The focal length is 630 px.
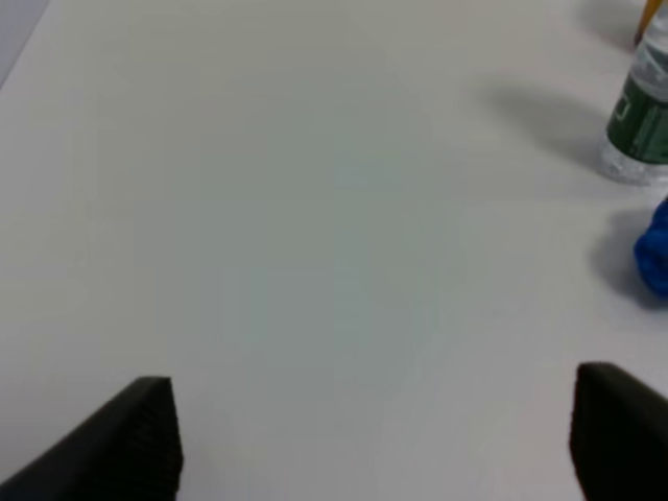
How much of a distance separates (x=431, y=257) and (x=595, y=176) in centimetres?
14.4

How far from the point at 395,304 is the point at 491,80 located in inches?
9.40

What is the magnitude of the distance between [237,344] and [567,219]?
24.0 cm

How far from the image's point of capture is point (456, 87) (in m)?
0.530

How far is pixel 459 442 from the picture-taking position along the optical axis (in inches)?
13.70

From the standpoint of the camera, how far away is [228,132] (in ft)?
1.651

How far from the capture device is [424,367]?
37.5 centimetres

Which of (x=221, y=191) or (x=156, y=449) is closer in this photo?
(x=156, y=449)

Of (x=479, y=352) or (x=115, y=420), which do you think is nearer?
(x=115, y=420)

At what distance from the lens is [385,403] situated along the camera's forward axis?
1.189 ft

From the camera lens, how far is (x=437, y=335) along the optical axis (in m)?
0.388

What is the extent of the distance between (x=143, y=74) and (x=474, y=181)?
297 millimetres

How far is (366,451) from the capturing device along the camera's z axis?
346mm

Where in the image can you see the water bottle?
[642,110]

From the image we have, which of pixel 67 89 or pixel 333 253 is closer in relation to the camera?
pixel 333 253

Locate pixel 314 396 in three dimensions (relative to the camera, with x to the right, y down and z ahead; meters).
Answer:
(-0.015, 0.082, 0.366)

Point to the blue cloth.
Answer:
[657, 252]

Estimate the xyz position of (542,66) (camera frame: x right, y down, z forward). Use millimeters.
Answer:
(172, -159, 543)

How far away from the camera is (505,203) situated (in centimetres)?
45.1
